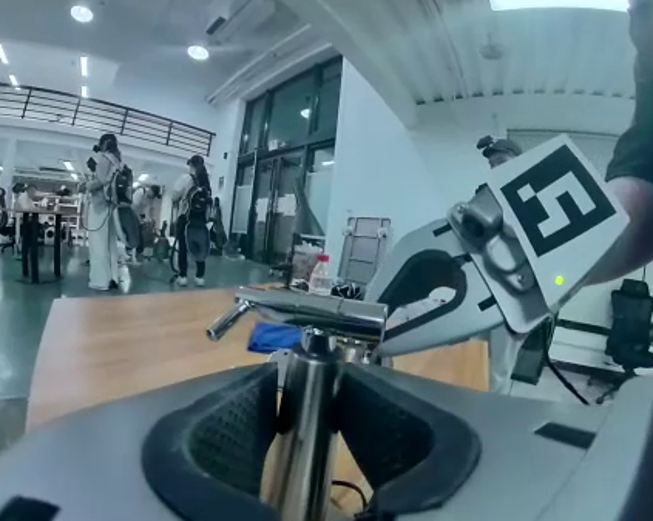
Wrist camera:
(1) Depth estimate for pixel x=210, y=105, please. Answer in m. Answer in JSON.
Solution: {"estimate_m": 5.17}
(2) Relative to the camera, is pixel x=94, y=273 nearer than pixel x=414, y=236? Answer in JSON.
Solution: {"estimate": false}
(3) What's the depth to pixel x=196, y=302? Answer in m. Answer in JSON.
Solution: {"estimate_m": 0.74}
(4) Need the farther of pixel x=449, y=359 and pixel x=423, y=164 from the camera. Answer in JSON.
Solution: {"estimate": "pixel x=423, y=164"}
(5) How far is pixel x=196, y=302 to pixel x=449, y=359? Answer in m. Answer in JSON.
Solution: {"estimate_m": 0.82}
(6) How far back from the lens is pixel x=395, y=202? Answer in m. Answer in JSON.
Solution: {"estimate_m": 3.03}
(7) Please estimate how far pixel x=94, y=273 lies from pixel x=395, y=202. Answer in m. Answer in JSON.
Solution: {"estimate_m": 3.54}
